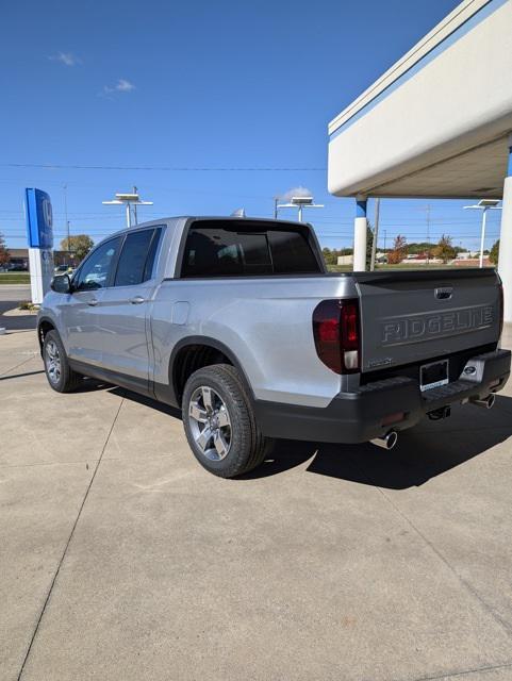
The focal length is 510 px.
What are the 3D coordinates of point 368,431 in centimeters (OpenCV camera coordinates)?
(62, 50, 276)

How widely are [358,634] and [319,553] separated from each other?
0.59 meters

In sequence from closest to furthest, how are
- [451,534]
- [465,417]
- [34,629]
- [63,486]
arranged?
1. [34,629]
2. [451,534]
3. [63,486]
4. [465,417]

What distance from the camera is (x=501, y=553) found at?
8.80 feet

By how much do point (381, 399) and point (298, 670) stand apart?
137cm

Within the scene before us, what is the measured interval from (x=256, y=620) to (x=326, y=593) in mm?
375

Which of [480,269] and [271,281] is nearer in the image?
[271,281]

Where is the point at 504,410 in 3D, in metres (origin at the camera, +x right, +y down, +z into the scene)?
(2.56, 0.72, 5.24)

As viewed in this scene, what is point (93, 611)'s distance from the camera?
7.43 feet

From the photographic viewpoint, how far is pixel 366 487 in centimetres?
349

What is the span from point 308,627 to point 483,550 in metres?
1.15

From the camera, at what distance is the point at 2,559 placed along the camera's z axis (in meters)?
2.67

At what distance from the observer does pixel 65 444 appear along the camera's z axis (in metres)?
4.35

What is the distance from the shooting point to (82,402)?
5.70 m

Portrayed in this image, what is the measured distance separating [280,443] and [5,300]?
84.4 ft

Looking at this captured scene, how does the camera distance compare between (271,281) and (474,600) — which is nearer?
(474,600)

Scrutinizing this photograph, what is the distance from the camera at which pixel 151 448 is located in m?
4.23

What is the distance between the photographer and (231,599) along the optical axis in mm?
2336

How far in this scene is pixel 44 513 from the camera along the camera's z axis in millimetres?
3156

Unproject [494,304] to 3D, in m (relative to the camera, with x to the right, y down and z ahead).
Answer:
(1.80, -0.27, 3.83)

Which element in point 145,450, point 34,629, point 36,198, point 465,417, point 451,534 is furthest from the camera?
point 36,198

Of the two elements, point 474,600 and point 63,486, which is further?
point 63,486

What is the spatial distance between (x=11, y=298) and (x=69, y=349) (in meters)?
25.2
